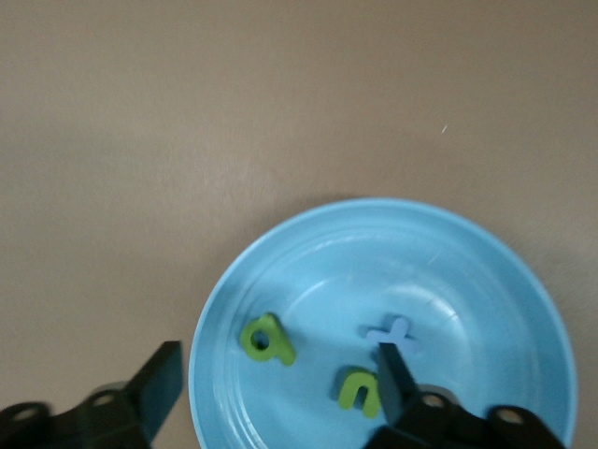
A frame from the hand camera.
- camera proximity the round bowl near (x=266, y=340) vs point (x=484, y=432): point (x=484, y=432)
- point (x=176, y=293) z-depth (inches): 8.8
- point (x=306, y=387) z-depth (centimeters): 21.4
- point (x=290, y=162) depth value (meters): 0.217
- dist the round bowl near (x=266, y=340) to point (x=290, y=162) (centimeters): 10.7
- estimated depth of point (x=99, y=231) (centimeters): 22.7
